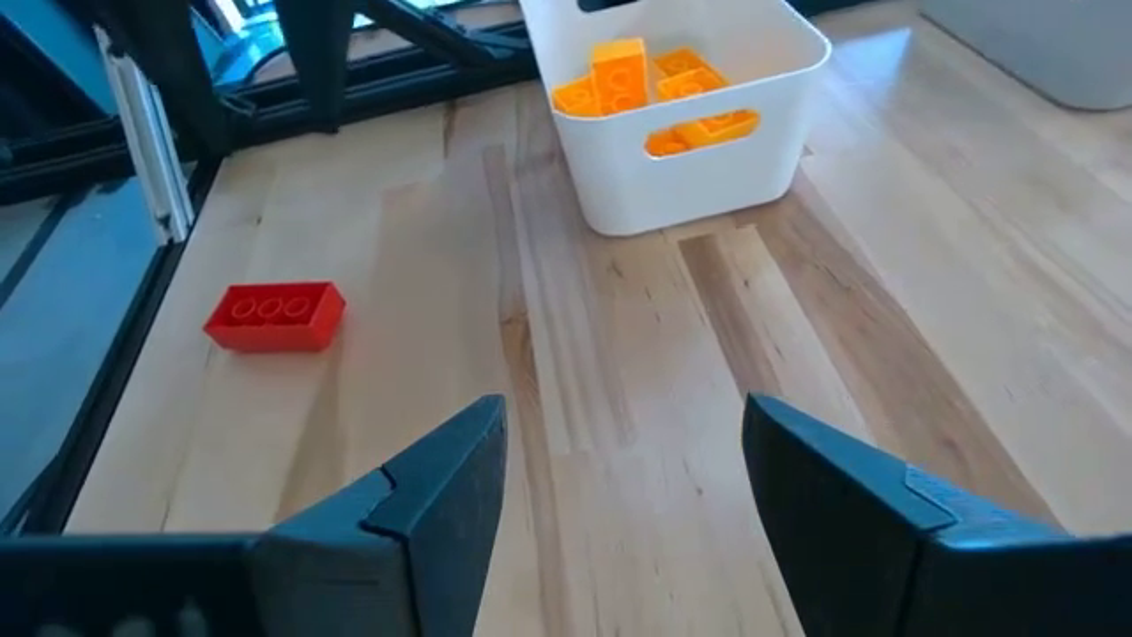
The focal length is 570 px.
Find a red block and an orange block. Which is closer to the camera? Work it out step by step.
Red block: pixel (273, 317), depth ≈ 30.0 cm
Orange block: pixel (619, 64), depth ≈ 33.4 cm
Depths: 30.0 < 33.4
Closer to the camera: red block
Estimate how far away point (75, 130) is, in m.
0.485
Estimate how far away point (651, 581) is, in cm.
20.6
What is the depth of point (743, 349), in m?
0.265
